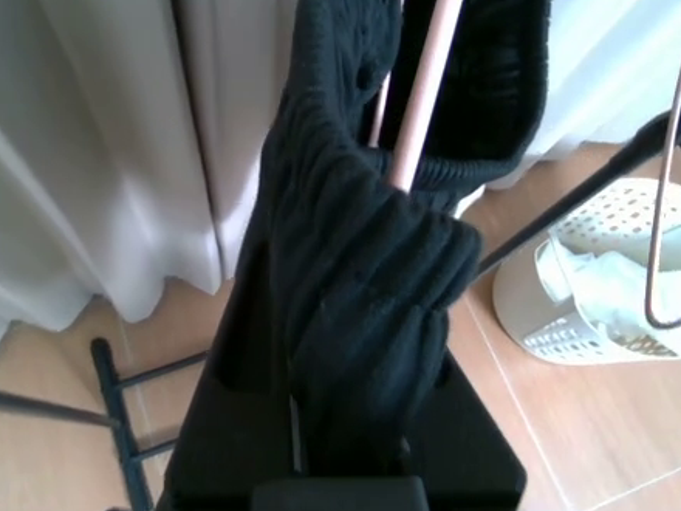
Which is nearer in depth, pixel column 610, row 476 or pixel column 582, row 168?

pixel column 610, row 476

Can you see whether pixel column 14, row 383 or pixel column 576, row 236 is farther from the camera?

pixel column 576, row 236

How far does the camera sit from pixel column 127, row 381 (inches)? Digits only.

43.8

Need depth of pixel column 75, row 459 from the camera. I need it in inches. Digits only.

41.4

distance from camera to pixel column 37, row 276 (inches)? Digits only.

33.4

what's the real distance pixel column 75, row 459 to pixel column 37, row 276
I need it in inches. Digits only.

18.2

